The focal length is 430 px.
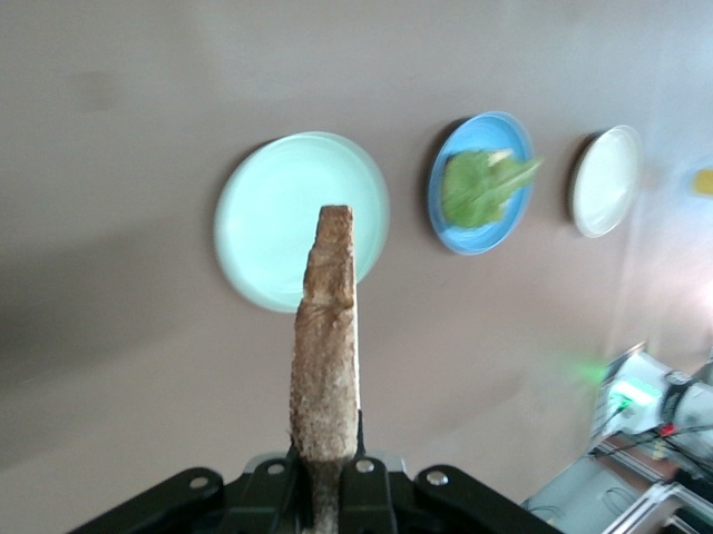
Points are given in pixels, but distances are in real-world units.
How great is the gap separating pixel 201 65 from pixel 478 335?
578mm

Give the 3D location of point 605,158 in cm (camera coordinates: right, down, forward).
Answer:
(45.5, -21.0, 79.4)

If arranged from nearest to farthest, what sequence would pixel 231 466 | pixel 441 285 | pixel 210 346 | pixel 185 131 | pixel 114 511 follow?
pixel 114 511
pixel 185 131
pixel 210 346
pixel 231 466
pixel 441 285

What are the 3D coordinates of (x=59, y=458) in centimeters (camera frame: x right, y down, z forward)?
(-30.3, 18.9, 43.1)

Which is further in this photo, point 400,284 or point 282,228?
point 400,284

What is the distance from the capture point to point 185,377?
48.0cm

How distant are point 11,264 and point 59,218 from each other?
54 millimetres

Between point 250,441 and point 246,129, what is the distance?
37.9cm

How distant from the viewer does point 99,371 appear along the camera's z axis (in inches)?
16.89

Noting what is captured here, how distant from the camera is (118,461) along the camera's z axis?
0.464 metres

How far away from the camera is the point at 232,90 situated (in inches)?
16.68

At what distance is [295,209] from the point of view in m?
0.489

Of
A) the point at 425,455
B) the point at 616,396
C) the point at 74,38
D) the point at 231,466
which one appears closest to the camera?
the point at 74,38

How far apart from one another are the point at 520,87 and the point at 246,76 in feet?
1.364

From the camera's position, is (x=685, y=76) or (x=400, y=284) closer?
(x=400, y=284)

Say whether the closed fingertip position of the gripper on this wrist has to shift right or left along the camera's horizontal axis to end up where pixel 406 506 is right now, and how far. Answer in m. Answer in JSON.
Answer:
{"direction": "right", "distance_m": 0.022}

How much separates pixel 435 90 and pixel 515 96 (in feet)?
0.512

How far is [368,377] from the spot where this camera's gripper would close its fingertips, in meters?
0.476

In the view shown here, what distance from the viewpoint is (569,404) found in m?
1.006

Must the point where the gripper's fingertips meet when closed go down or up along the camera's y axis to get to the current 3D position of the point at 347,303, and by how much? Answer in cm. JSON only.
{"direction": "up", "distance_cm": 5.3}

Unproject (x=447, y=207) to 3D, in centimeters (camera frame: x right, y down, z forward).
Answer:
(11.7, -8.6, 58.0)

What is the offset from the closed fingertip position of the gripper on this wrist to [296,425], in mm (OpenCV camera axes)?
(-8, -18, -40)

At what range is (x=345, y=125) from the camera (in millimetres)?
501

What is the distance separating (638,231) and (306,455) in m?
1.057

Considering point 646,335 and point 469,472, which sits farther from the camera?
point 646,335

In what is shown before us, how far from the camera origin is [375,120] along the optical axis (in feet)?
1.708

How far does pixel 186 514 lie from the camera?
0.100 meters
